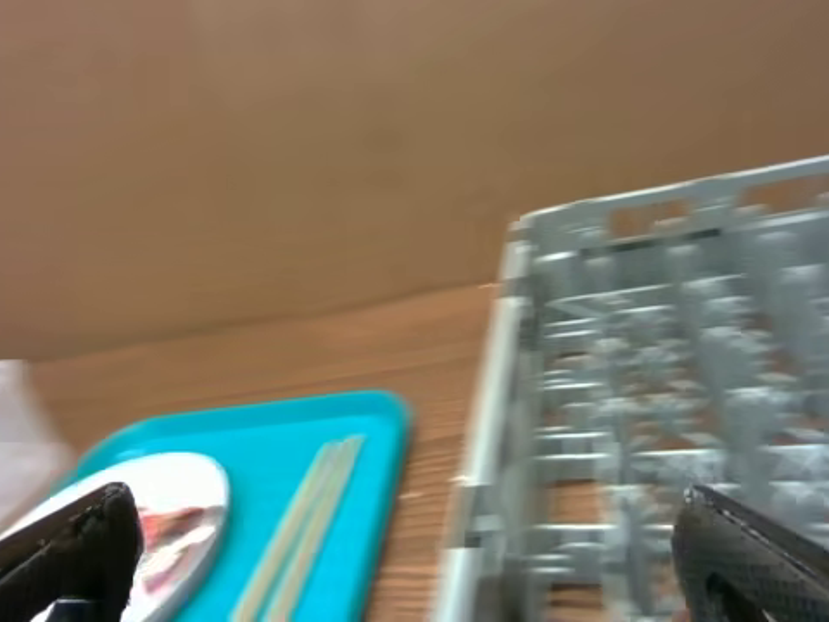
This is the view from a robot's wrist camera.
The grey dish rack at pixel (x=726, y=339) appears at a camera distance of 13.7 inches.
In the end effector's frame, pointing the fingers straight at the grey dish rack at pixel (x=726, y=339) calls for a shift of 7.9 inches right and 3.6 inches down.
